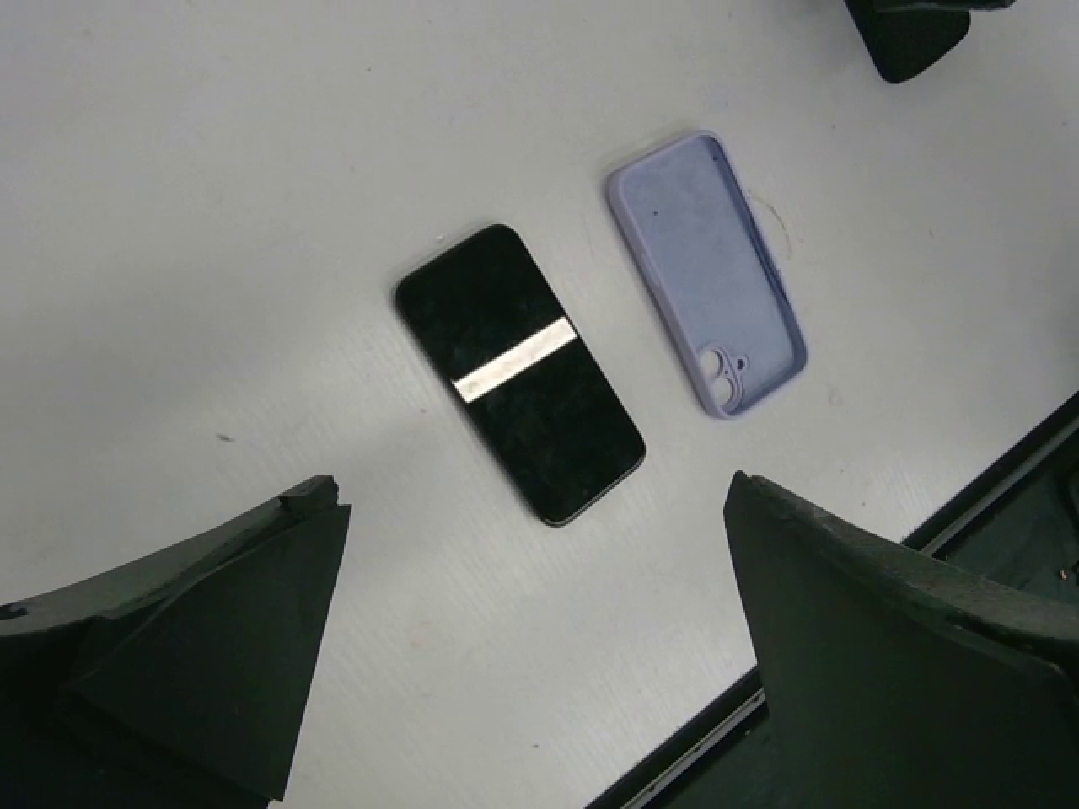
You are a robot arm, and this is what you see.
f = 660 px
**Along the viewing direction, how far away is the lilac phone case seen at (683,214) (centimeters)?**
Approximately 36.3 cm

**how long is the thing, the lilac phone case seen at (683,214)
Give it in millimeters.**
Approximately 152 mm

